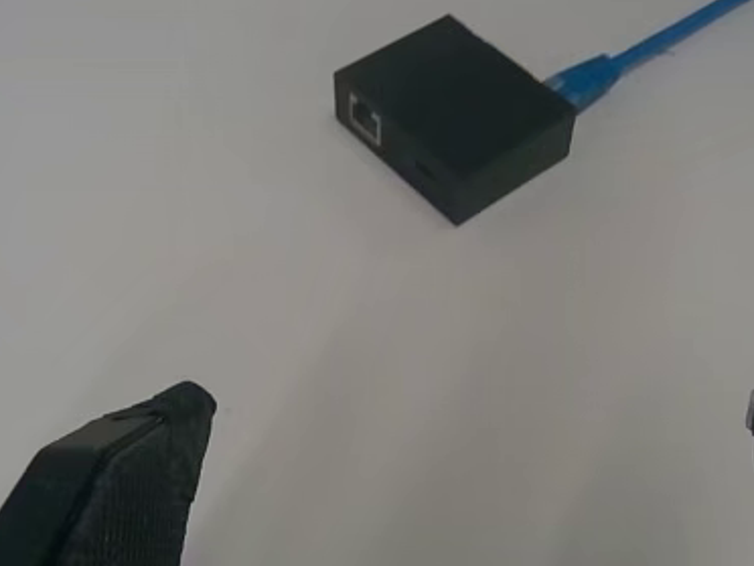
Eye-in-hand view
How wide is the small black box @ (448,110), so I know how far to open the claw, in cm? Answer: 5.8
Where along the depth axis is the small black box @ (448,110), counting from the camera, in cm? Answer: 22.1
